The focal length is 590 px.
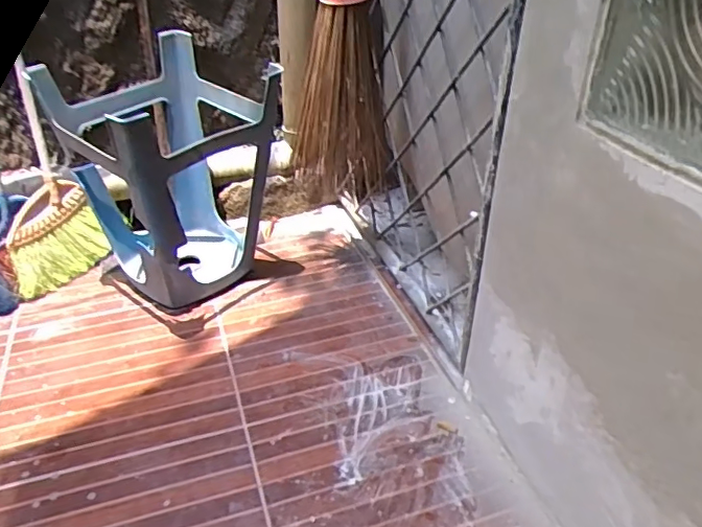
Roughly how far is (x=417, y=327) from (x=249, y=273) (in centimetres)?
39.2

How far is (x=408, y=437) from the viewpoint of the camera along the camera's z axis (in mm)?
947

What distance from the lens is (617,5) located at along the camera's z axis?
0.561m

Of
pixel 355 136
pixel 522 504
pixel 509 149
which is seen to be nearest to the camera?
pixel 509 149

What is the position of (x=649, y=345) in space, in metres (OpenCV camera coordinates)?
(0.300, 0.083, 0.596)

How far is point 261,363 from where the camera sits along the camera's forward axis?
1.087m

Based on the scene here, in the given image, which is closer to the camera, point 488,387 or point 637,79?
point 637,79

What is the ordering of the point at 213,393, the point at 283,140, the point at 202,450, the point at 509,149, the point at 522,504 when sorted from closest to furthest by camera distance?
the point at 509,149, the point at 522,504, the point at 202,450, the point at 213,393, the point at 283,140

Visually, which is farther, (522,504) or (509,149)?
(522,504)

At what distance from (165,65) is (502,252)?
0.797 m

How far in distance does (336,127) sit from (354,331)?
0.397 metres

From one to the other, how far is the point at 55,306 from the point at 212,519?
23.34 inches

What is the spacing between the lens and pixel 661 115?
0.539 m

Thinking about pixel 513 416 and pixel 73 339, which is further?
pixel 73 339

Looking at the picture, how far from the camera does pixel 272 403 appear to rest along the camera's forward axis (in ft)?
3.311

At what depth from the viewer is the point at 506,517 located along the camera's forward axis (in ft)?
2.720

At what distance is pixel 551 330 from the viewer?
2.452ft

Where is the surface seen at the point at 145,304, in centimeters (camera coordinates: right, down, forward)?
(-41.5, 8.3, 119.6)

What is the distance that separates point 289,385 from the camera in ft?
3.434

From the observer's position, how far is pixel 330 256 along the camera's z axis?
1364 mm

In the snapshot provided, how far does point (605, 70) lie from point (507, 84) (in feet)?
0.525

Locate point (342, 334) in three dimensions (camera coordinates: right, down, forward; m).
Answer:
(-0.017, 0.137, 1.150)

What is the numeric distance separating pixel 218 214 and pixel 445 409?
0.693 meters
